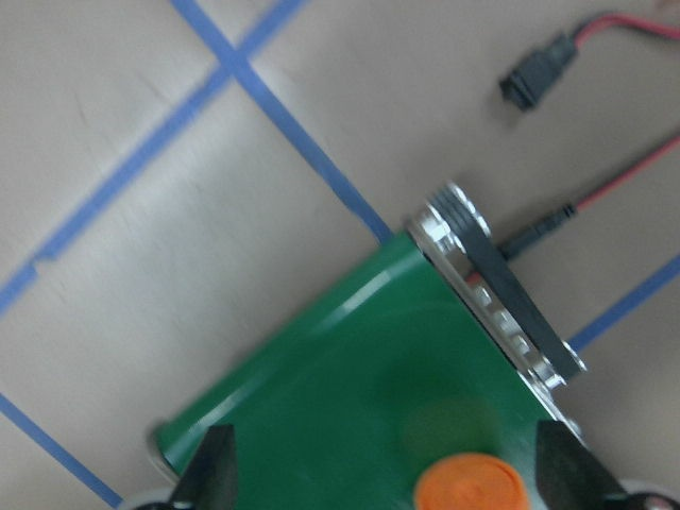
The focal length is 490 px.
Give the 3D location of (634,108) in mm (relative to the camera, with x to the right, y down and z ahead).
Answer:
(153, -78, 258)

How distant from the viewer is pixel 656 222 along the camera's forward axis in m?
0.273

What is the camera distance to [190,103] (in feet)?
0.844

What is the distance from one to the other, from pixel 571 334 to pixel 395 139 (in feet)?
0.502

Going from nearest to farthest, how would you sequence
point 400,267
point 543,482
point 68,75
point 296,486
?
point 543,482, point 400,267, point 296,486, point 68,75

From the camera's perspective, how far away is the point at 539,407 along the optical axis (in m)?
0.220

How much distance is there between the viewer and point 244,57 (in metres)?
0.252

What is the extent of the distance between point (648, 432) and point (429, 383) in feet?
0.604

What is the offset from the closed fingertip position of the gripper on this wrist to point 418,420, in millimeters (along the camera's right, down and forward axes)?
(21, 16, 60)

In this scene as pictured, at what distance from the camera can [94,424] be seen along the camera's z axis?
30.2cm

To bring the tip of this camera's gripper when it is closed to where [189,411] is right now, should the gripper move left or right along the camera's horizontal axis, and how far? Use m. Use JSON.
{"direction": "left", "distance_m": 0.082}

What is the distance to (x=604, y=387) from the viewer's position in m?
0.297

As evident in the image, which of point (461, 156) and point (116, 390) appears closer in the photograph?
point (461, 156)

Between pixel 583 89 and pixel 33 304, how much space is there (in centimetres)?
32.6

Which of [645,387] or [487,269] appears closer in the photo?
[487,269]

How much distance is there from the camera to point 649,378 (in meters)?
0.296

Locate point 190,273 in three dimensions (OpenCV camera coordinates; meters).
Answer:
(-0.086, 0.009, 0.279)

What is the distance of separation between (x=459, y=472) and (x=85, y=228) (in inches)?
9.13

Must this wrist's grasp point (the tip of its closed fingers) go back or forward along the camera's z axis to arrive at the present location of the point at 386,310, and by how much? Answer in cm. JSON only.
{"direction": "forward", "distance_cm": 4.8}

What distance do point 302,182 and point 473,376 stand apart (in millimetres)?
132

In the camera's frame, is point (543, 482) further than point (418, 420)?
No

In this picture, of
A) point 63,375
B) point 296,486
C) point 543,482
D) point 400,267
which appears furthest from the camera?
point 63,375

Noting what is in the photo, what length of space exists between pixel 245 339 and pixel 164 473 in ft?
0.278

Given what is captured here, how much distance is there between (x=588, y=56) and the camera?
252 mm

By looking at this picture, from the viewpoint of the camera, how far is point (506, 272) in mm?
216

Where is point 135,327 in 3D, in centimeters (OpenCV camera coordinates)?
(-12.1, 4.1, 28.7)

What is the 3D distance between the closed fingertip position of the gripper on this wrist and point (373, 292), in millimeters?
63
